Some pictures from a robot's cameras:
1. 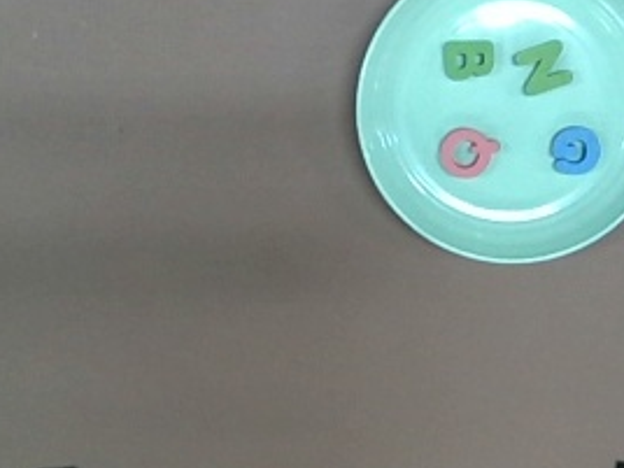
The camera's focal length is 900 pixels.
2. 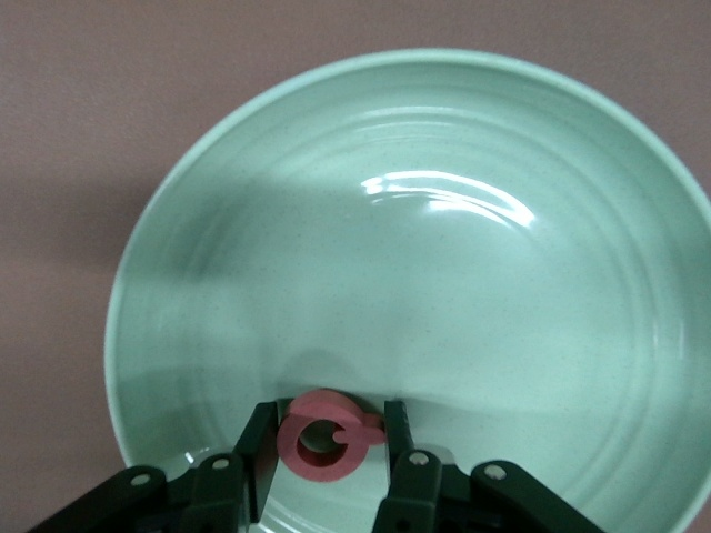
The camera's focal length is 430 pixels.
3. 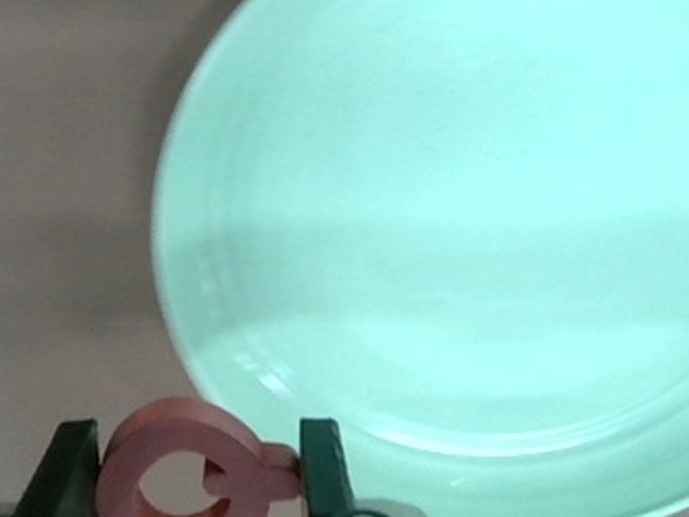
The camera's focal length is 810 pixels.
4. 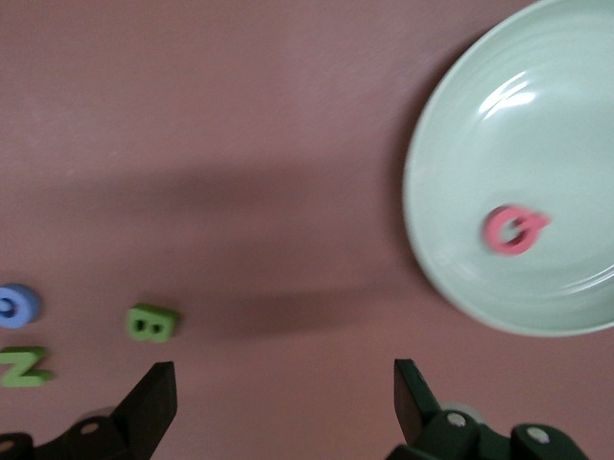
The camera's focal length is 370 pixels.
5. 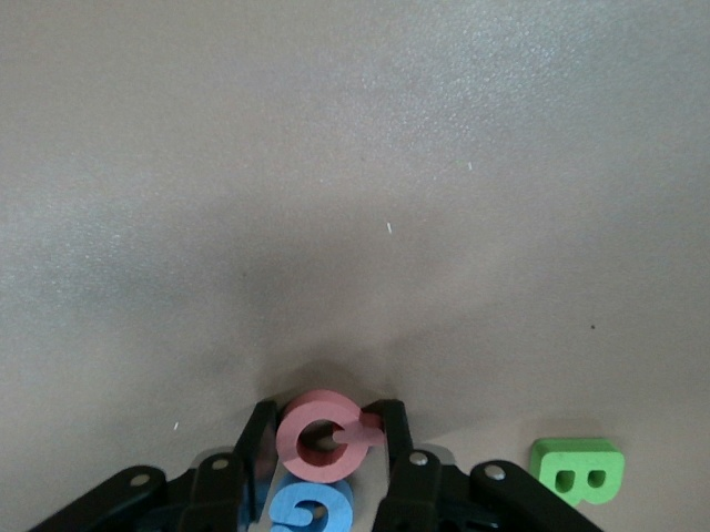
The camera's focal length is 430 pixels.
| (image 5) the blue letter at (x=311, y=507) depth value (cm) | 15.9 |
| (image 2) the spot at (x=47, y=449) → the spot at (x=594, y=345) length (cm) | 21.1 |
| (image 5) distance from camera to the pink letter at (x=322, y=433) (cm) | 15.7 |
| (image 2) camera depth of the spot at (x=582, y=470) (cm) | 15.4 |
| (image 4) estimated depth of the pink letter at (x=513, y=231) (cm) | 23.8 |
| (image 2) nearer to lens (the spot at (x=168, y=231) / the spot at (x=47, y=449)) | spot at (x=168, y=231) |
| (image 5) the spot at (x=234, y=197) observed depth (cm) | 14.0 |
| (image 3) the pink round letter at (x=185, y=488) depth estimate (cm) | 29.0 |
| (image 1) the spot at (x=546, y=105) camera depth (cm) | 56.4 |
